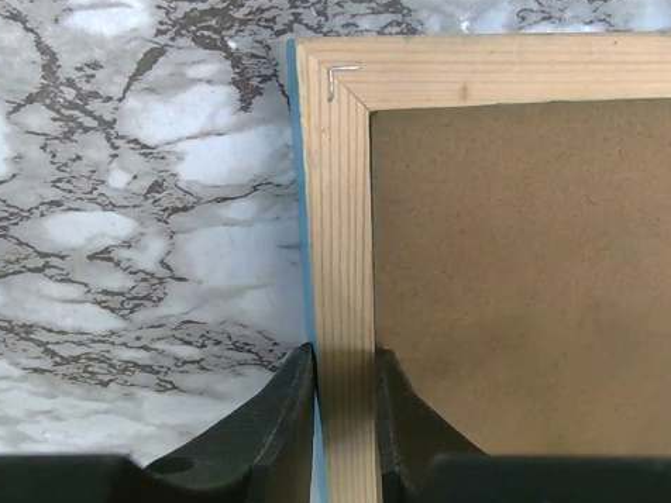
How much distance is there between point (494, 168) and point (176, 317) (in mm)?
91

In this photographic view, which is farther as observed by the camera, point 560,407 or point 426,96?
point 560,407

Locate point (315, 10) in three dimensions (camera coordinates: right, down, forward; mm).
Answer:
(-4, -55, 130)

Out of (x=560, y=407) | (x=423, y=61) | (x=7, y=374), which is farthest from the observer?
(x=560, y=407)

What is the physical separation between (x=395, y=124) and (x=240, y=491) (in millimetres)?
97

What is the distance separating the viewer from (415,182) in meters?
0.138

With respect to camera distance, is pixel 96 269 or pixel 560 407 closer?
pixel 96 269

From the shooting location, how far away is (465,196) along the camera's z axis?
141mm

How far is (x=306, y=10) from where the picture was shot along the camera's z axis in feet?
0.427

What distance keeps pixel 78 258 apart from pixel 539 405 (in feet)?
0.447

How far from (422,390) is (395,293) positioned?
3.3 cm

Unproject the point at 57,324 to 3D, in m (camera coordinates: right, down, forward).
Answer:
(-0.071, 0.019, 0.143)

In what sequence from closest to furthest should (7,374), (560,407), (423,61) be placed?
(423,61) → (7,374) → (560,407)

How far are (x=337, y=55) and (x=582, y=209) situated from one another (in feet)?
0.252

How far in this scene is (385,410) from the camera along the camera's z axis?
0.096m

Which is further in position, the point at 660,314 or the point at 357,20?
the point at 660,314

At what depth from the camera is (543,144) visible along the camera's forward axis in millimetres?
139

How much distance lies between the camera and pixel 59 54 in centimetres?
12.5

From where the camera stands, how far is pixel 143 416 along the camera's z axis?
155mm

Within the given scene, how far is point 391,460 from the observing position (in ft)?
0.244

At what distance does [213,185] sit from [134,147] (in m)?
0.020

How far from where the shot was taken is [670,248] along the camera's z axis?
15.4cm

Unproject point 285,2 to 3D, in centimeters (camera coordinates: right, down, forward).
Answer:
(-1.1, -5.6, 12.9)
